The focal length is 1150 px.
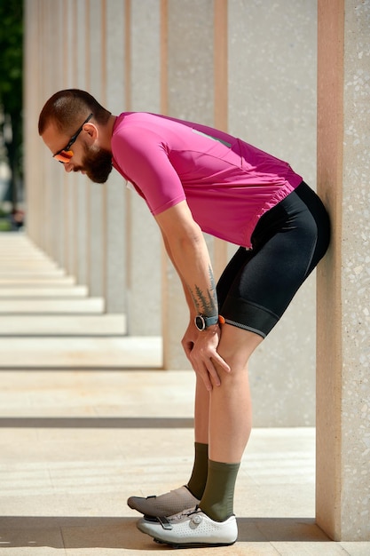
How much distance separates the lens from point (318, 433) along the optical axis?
15.7 ft

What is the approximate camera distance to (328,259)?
4.60 m

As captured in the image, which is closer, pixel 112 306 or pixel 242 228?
pixel 242 228

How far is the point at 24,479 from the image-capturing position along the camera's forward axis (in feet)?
18.8

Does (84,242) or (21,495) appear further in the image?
(84,242)

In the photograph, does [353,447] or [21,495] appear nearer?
[353,447]

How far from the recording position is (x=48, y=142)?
4.40m

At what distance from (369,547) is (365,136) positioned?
5.25 ft

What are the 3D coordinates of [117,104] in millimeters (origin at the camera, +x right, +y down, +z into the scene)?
(-821, -2112, 13961)

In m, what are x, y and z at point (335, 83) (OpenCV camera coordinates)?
(0.59, -0.76, 4.51)

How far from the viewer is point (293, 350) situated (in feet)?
23.0

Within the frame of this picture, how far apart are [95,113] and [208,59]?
17.4 feet

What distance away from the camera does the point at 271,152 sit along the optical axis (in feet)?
23.0

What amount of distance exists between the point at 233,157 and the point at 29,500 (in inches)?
77.7

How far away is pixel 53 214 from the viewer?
1138 inches

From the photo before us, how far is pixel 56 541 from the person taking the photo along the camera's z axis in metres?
4.60

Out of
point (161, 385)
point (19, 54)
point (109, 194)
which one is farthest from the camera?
point (19, 54)

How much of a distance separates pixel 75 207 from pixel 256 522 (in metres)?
15.9

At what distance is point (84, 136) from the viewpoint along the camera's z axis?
4336 millimetres

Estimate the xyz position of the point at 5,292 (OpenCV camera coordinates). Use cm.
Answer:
(-286, 23, 1830)

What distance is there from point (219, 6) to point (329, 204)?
10.5 ft

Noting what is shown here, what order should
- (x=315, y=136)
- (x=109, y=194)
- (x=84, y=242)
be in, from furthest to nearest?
1. (x=84, y=242)
2. (x=109, y=194)
3. (x=315, y=136)

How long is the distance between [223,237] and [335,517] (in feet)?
3.93
